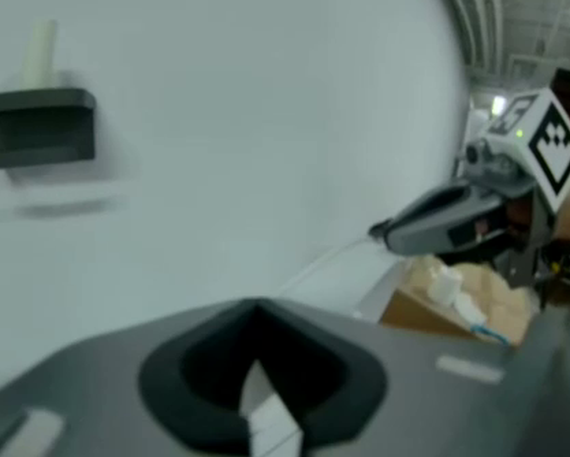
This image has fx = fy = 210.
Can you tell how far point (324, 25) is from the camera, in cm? 37.9 centimeters
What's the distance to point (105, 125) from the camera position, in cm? 21.4 centimeters
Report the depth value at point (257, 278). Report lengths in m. 0.585 meters
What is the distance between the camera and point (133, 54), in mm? 190 millimeters
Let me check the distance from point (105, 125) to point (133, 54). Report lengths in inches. 4.7 inches
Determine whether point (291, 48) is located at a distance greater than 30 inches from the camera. Nope
